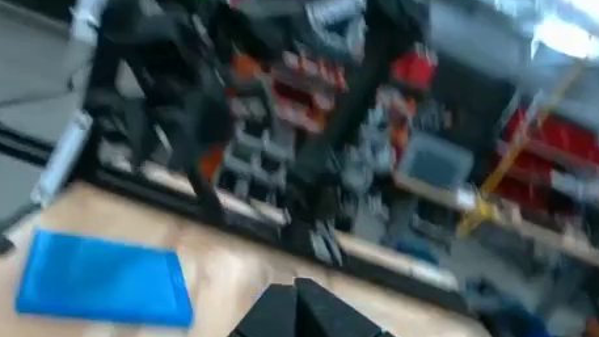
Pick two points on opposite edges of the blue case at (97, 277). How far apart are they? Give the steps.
Physical size ≈ 17.0 cm
Edge pixels: (24, 270), (184, 287)
Size in pixels = sqrt((184 - 24)^2 + (287 - 270)^2) = 161 px
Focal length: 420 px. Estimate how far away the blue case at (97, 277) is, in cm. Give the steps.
Distance from the camera = focal length * physical size / size in pixels = 420 * 17.0 / 161 = 44.3 cm
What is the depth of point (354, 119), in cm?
64.2
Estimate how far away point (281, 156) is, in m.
2.197
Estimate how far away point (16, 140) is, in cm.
67.3
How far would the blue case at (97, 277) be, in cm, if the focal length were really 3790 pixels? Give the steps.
Distance from the camera = focal length * physical size / size in pixels = 3790 * 17.0 / 161 = 400.2 cm
